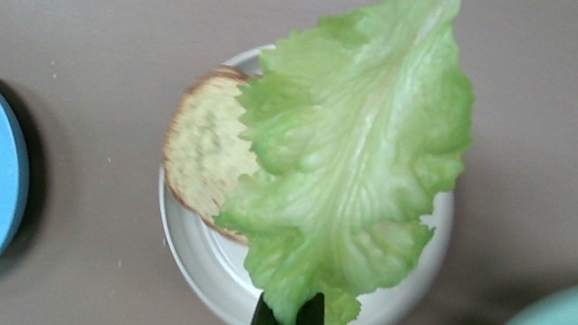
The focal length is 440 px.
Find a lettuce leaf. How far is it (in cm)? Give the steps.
Location: (348, 161)
Endpoints: (246, 137), (457, 178)
Span in the image = √((457 - 246)² + (178 - 137)²) = 215 px
Physical span ≈ 6.9 cm
Distance = focal length · physical span / span in the image = 440 · 6.9 / 215 = 14.1 cm
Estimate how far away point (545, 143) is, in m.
0.266
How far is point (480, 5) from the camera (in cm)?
27.7
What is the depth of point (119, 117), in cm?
35.2
